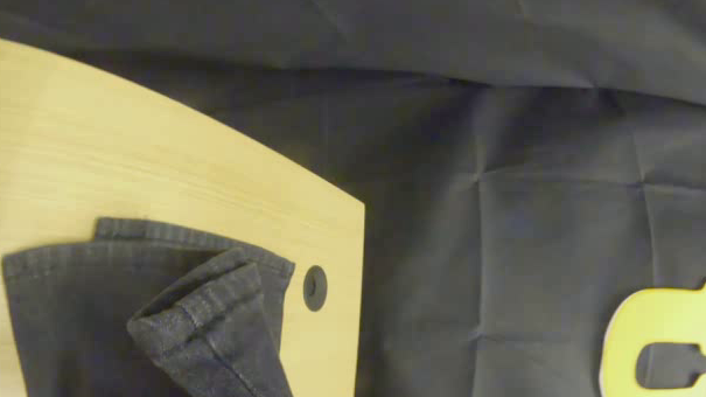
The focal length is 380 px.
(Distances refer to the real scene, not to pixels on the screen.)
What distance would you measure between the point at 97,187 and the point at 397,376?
0.676m

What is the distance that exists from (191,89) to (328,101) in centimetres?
40.3

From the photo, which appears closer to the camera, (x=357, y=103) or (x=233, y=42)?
(x=233, y=42)

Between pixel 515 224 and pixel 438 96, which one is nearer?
pixel 515 224

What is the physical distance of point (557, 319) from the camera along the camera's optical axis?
637 mm

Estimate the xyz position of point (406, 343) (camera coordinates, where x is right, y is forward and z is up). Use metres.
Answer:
(0.118, 0.706, -0.330)

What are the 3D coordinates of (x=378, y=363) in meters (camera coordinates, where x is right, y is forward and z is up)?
(0.062, 0.699, -0.381)

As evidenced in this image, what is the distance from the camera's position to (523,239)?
29.38 inches

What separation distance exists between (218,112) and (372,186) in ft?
1.915

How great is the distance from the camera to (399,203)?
88.5cm

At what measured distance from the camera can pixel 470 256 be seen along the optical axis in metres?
0.765

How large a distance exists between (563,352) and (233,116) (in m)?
1.146

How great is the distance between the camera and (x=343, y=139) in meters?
1.043

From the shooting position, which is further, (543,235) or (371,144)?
(371,144)

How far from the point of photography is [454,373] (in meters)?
0.643

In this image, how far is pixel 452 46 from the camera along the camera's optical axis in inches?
31.79

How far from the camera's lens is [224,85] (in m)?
0.978

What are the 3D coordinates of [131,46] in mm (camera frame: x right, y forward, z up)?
(-486, 715, 456)

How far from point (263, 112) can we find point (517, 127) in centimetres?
73.8

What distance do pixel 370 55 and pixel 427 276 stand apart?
23.87 inches

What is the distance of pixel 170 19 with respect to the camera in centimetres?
65.8
